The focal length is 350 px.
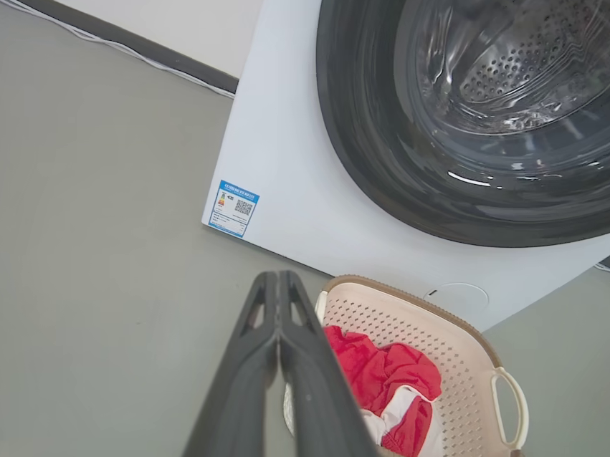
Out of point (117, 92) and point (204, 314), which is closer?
point (204, 314)

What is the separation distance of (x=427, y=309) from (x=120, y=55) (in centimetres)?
107.8

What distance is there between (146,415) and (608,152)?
2.343 ft

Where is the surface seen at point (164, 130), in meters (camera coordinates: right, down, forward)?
(-0.352, -0.246, 0.875)

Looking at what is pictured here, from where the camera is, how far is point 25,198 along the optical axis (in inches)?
23.60

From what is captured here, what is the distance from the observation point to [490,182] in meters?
0.53

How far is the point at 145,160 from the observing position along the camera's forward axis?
77.9 cm

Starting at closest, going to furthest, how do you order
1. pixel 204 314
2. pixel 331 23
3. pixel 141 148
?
pixel 331 23 < pixel 204 314 < pixel 141 148

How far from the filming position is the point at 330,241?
684mm

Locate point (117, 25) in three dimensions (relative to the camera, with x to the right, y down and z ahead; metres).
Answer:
(-0.578, -0.630, 1.075)

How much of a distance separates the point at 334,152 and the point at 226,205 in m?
0.24

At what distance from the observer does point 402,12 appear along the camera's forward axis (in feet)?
1.36

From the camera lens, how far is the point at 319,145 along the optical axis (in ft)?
1.82

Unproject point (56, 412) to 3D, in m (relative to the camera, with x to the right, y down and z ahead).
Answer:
(-0.316, 0.234, 0.404)

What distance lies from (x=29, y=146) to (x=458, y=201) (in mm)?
803

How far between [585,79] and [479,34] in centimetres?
14.5

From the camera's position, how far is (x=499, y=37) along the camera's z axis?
451mm

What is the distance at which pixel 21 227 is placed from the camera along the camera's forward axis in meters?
0.56

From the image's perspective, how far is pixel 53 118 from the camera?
75.0 cm

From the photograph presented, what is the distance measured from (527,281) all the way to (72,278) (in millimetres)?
783

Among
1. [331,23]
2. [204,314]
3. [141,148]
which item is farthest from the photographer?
[141,148]

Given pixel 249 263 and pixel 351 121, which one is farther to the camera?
pixel 249 263
